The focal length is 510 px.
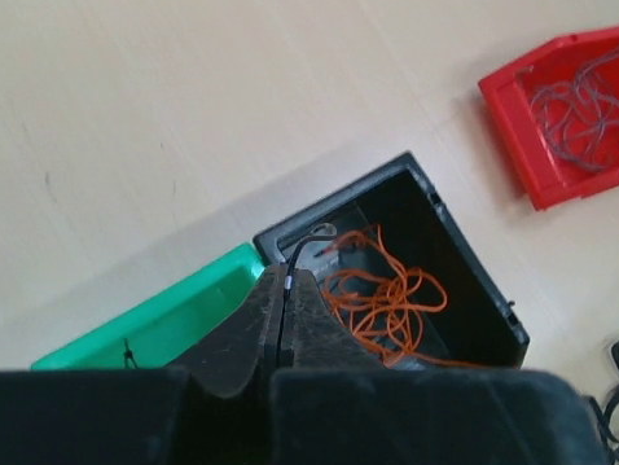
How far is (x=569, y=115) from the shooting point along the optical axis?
46.4 cm

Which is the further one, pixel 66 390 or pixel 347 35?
pixel 347 35

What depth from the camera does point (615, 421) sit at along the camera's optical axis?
410mm

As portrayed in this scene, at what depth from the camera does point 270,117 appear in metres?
0.379

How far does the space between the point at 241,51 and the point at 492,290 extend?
251 millimetres

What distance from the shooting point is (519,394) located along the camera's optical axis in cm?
3.3

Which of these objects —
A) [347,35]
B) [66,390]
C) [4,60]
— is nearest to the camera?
[66,390]

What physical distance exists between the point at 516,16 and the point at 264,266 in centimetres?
38.3

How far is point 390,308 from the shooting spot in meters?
0.340

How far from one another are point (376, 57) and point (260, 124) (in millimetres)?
123

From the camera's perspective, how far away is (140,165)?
0.342 meters

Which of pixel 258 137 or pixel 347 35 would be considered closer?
pixel 258 137

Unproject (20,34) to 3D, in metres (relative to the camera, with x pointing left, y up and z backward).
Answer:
(0.196, 0.134, -0.337)

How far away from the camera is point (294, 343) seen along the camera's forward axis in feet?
0.288

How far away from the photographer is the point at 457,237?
1.033ft

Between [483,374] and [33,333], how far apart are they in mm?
322

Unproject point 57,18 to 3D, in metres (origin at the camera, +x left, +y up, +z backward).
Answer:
(0.176, 0.149, -0.347)

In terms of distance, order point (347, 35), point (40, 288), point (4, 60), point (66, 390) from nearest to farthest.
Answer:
point (66, 390) → point (40, 288) → point (4, 60) → point (347, 35)

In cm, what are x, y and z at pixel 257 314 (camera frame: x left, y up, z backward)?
(1.1, -1.7, -10.4)

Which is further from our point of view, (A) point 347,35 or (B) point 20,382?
(A) point 347,35

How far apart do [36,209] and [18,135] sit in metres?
0.051

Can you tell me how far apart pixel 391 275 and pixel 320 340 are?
291mm

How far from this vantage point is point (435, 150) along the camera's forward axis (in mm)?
418
